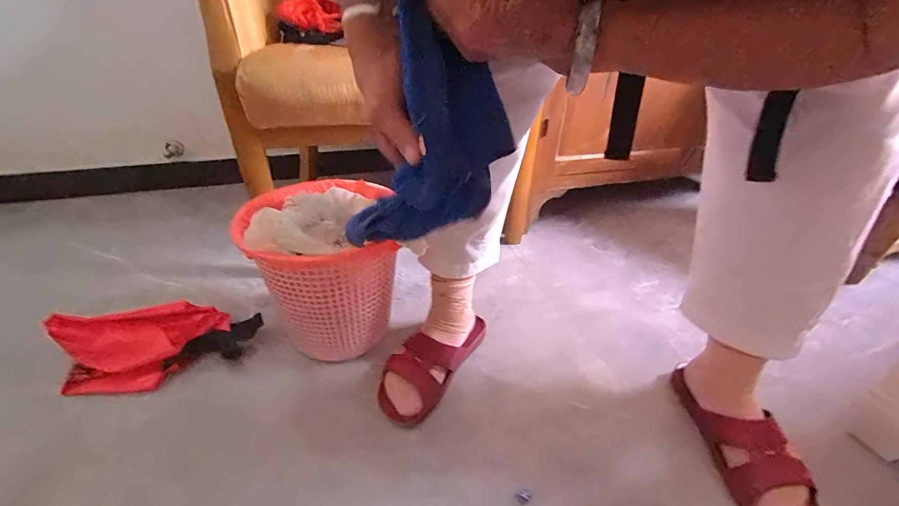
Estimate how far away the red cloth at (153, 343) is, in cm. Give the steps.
Opposite edges: (50, 337), (262, 315)
True size ≈ 35.2 cm
Size in pixels = √((262 - 50)² + (337 - 315)²) = 213 px
Focal length ≈ 390 px
Distance from the camera = focal length × true size / size in pixels = 390 × 35.2 / 213 = 64.5 cm
